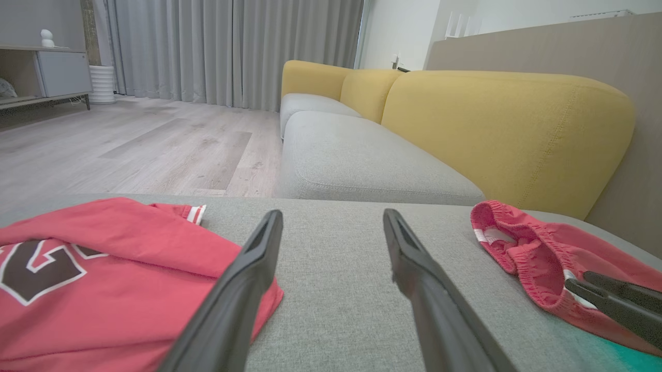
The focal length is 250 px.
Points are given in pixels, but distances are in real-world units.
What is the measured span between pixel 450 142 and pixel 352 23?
2979mm

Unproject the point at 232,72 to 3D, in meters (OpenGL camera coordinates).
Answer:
(-1.235, 1.573, -3.133)

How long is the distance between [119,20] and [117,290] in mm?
3913

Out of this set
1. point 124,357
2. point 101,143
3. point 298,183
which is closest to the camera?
point 124,357

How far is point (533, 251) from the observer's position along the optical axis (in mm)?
268

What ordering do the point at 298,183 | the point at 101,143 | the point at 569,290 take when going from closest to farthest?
1. the point at 569,290
2. the point at 298,183
3. the point at 101,143

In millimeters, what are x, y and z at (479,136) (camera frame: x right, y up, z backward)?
(490, 203, -829)

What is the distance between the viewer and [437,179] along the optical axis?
2.280 feet

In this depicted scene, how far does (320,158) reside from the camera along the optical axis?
0.689m

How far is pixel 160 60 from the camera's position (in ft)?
9.539

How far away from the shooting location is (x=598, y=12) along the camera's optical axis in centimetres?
94.7

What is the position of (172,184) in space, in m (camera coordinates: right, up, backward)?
(-0.738, 0.063, -1.161)

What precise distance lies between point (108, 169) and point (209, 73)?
2.380 meters

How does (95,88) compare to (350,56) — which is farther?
(350,56)

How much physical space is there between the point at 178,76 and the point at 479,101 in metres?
3.427

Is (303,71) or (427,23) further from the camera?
(303,71)

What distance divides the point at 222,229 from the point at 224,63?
11.344 ft

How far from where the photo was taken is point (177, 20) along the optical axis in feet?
9.145

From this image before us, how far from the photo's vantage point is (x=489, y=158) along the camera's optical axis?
30.83 inches

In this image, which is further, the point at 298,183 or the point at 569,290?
the point at 298,183

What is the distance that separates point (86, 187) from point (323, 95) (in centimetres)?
215.2

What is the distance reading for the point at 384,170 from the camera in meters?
0.675

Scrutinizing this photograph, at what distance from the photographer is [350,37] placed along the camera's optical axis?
3220mm
